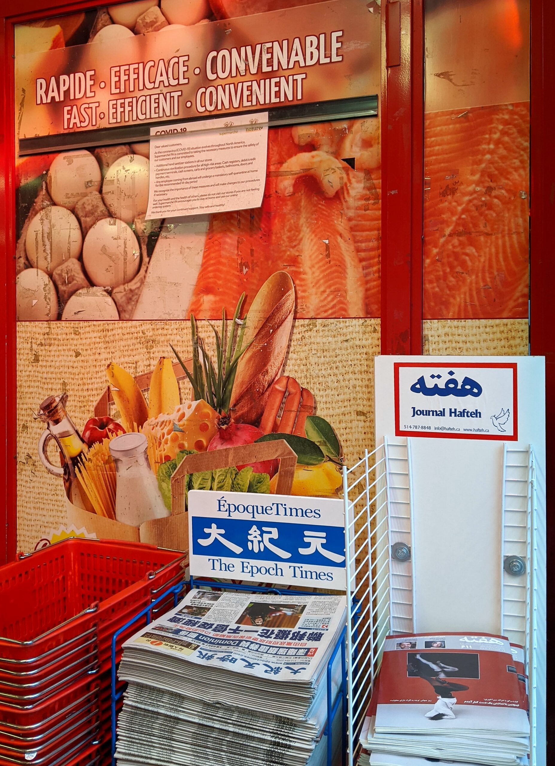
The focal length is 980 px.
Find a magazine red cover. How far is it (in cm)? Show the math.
Location: (450, 685)
Opposite edges: (380, 681), (521, 691)
Span in the image = √((521 - 380)² + (691 - 681)²) = 141 px
True span ≈ 20.5 cm
Depth = focal length · true span / span in the image = 980 · 20.5 / 141 = 142.5 cm
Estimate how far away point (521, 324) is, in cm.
163.0
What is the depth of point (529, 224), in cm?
162.0
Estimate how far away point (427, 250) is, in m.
1.682
